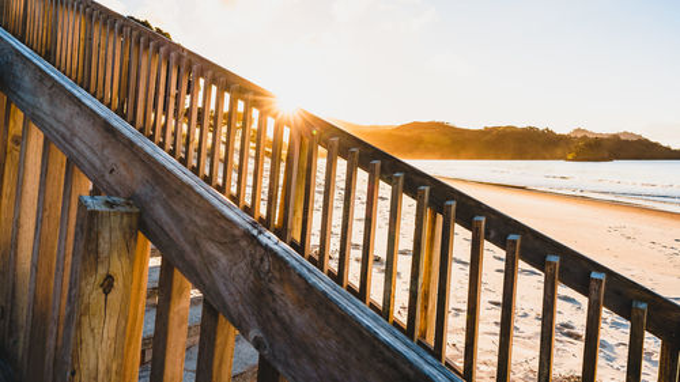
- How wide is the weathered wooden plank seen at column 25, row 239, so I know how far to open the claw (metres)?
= 0.06
